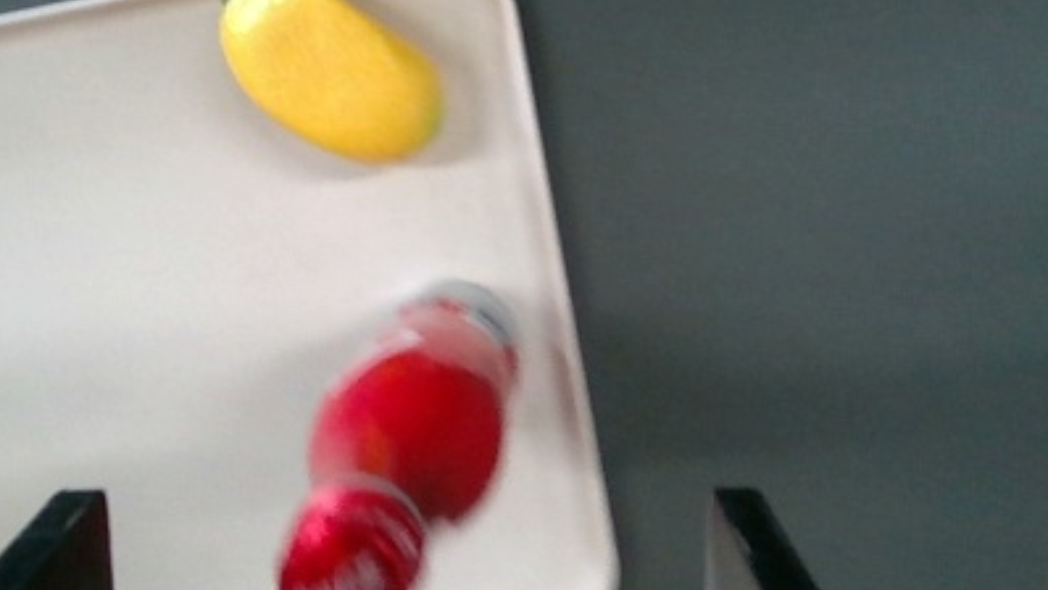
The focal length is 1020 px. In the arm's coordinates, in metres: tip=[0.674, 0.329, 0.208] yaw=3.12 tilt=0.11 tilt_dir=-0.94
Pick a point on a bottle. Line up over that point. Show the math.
Bottle: pixel (393, 464)
Where the gripper would land: (482, 280)
Gap right in the picture: about -0.014 m
Gap up in the picture: about -0.021 m
Picture right, in the arm's axes = (cos(yaw), sin(yaw)) = (cos(3.12), sin(3.12)) = (-1.000, 0.022)
Picture up, in the arm's axes = (-sin(yaw), cos(yaw)) = (-0.022, -1.000)
Move = gap right * picture right + gap up * picture up = -0.014 * (-1.000, 0.022) + (-0.021) * (-0.022, -1.000) = (0.014, 0.021) m
Goal = tip + move = (0.674, 0.329) + (0.014, 0.021) = (0.688, 0.350) m
Distance to move = sqrt(0.014^2 + 0.021^2) = 0.025 m
Lined up before moving (within 0.02 m)? 0.025 >= 0.02, so no
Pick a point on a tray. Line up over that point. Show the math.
Tray: pixel (56, 320)
Where the gripper would land: (482, 280)
Gap right in the picture: about -0.164 m
Gap up in the picture: about -0.014 m
Picture right, in the arm's axes = (cos(yaw), sin(yaw)) = (cos(3.12), sin(3.12)) = (-1.000, 0.022)
Picture up, in the arm's axes = (-sin(yaw), cos(yaw)) = (-0.022, -1.000)
Move = gap right * picture right + gap up * picture up = -0.164 * (-1.000, 0.022) + (-0.014) * (-0.022, -1.000) = (0.164, 0.010) m
Goal = tip + move = (0.674, 0.329) + (0.164, 0.010) = (0.838, 0.339) m
Distance to move = sqrt(0.164^2 + 0.010^2) = 0.164 m
Lined up before moving (within 0.02 m)? 0.164 >= 0.02, so no
